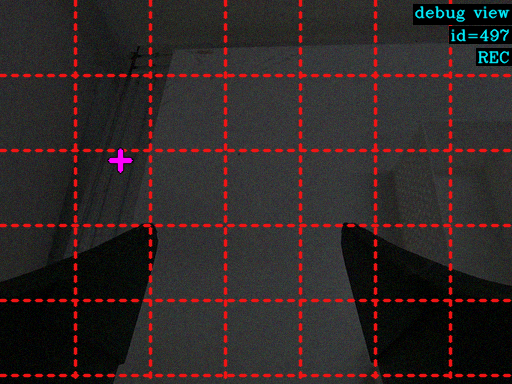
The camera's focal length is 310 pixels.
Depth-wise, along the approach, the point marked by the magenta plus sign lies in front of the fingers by 25.6 cm.
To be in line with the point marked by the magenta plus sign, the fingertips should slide 20.0 cm left.
